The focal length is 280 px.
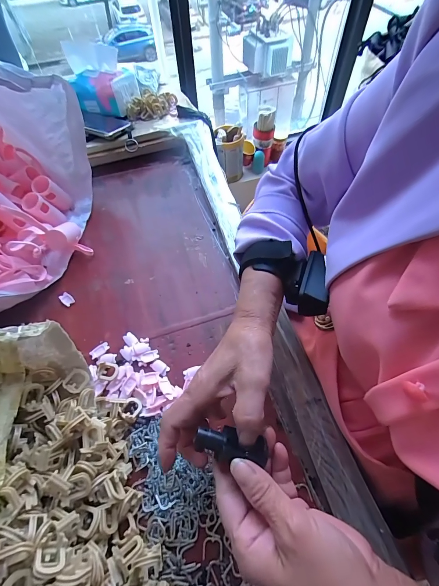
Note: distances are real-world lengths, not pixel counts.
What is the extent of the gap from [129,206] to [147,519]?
0.462 metres

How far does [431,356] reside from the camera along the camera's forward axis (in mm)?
166

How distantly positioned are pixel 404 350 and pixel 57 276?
0.450 metres

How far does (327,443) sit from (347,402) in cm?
5.0

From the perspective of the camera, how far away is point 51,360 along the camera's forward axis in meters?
0.305

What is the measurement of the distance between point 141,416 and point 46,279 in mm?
242

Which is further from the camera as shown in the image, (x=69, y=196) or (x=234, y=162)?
(x=234, y=162)

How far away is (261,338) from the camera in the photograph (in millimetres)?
228

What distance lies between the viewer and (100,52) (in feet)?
1.845

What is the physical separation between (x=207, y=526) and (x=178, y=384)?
0.139 m

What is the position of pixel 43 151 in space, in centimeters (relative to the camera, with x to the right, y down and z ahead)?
(-29.5, -23.7, 47.7)

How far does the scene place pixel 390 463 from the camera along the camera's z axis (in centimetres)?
26.1

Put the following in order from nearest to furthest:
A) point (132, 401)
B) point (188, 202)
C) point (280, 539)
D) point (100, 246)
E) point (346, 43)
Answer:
point (280, 539), point (132, 401), point (100, 246), point (188, 202), point (346, 43)

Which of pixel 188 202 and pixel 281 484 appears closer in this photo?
pixel 281 484

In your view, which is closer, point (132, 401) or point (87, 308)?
point (132, 401)

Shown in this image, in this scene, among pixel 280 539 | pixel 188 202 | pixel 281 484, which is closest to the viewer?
pixel 280 539

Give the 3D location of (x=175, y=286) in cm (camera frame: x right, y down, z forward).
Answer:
(-6.5, -1.0, 42.1)

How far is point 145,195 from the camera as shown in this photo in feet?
1.747

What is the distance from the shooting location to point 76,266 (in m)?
0.448

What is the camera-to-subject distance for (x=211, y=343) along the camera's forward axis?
373 mm

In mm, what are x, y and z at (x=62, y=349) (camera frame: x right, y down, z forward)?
(-166, 59, 301)

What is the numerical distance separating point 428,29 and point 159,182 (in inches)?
18.06

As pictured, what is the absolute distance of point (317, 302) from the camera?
0.269 m
